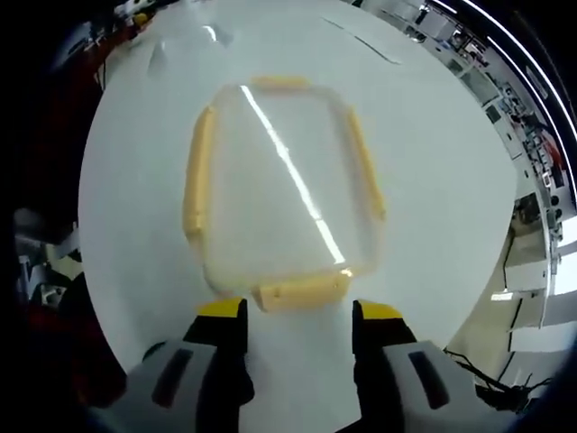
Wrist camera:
depth to the white table near (424,153) - 0.20 m
pixel (338,308) depth - 0.14 m
pixel (343,356) z distance from camera - 0.13 m
pixel (173,176) z-depth - 0.14 m
pixel (235,90) depth estimate - 0.17 m
estimated 3D distance, the white table near (424,153) to pixel (343,356) - 0.25 m
distance camera to pixel (256,303) - 0.13 m
